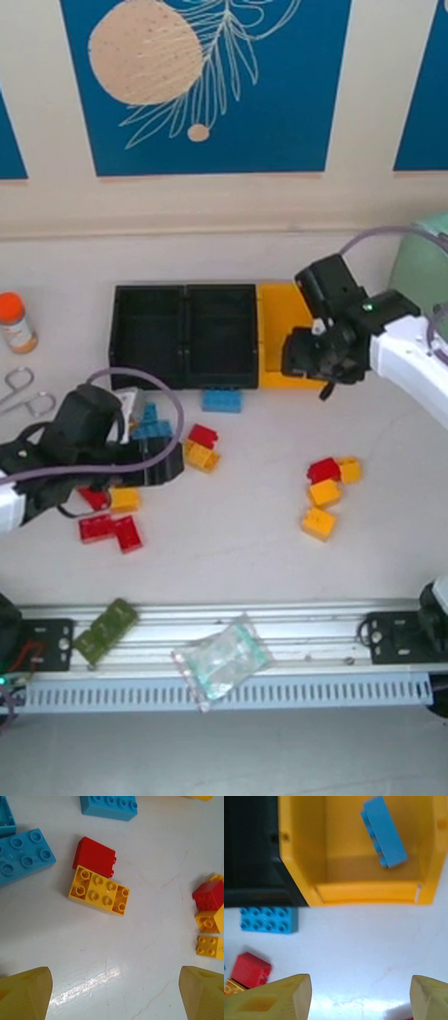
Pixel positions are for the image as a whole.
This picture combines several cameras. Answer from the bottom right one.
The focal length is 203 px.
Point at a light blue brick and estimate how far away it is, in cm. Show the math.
Position in the image: (384, 830)
Endpoints: (369, 799), (396, 865)
Apparent size = √((396 − 369)² + (865 − 799)²) = 71 px
Real size ≈ 6.5 cm
Distance = focal length × real size / apparent size = 203 × 6.5 / 71 = 18.6 cm
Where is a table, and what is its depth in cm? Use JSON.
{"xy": [364, 938], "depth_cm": 22.9}
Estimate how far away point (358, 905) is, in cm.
22.8
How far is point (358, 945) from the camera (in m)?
0.231
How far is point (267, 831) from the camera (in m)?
0.153
